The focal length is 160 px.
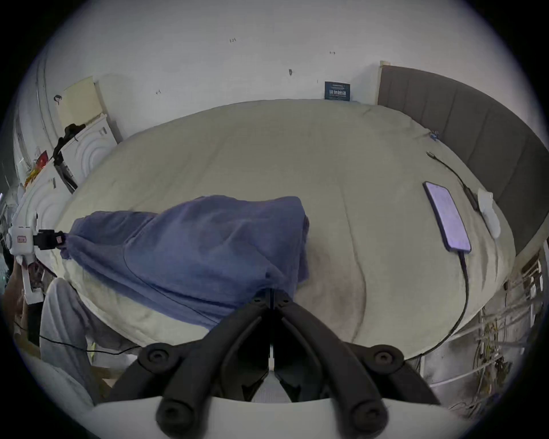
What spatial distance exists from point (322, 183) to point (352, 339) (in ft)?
0.73

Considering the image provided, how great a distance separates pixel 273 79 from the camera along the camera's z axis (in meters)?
0.78

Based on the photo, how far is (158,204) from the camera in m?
0.26

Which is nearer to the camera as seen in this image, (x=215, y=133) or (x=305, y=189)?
(x=305, y=189)

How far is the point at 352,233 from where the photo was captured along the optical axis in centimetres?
19.3

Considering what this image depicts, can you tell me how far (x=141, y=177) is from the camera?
34.1 centimetres

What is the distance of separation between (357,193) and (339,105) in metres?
0.65

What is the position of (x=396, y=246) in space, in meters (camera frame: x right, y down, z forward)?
(0.160, 0.034, 0.173)

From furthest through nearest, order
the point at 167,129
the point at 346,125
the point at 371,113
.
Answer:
the point at 167,129, the point at 371,113, the point at 346,125

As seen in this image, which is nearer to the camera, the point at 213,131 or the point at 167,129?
the point at 213,131

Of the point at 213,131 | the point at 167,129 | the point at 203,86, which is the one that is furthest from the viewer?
the point at 203,86

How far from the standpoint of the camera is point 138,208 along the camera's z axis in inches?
10.29

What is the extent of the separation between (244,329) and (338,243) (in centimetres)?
15.4

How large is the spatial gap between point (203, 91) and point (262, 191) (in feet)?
3.67

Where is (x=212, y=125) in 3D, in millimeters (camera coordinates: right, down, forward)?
(-236, -361, 524)

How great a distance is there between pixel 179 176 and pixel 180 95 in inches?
41.90

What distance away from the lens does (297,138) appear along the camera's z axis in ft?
1.20

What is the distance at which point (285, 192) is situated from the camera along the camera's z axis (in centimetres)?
24.8

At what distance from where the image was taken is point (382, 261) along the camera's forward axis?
0.537 feet

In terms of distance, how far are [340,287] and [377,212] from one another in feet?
0.42

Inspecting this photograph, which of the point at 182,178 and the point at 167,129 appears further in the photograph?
the point at 167,129

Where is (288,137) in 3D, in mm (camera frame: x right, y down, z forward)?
(35, -204, 371)

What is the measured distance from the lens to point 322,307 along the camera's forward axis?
14.3 cm
